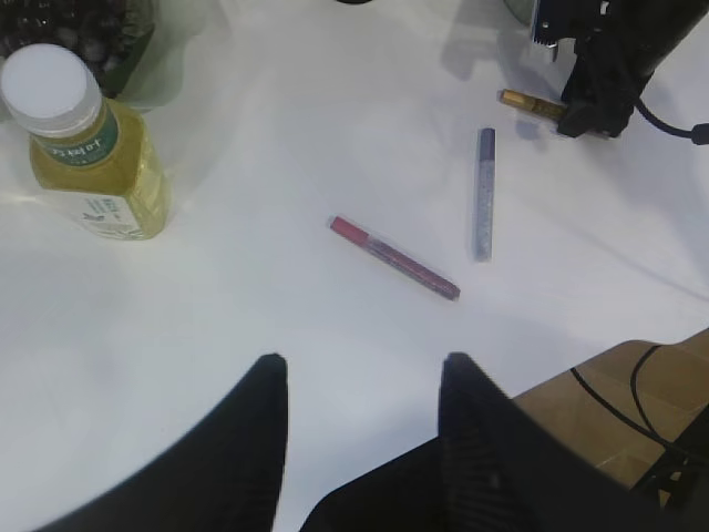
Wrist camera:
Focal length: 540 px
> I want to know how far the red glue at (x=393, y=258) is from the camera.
0.478 meters
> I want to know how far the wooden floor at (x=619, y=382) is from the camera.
1.311 meters
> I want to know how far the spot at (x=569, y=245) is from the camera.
0.527 meters
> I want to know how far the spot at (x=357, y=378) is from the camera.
0.459 meters
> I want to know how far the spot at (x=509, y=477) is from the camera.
0.074 meters
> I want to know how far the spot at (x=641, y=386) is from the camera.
1.329 meters
